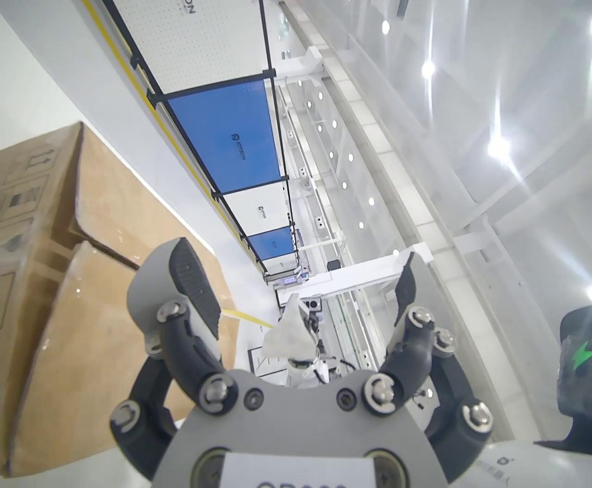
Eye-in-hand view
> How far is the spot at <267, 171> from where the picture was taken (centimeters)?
312.2
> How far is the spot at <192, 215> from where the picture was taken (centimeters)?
238.1
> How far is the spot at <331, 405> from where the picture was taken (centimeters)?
5.8
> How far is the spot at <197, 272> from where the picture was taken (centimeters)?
10.7
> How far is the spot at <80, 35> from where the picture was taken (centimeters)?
117.1
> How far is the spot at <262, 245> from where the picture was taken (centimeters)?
494.8
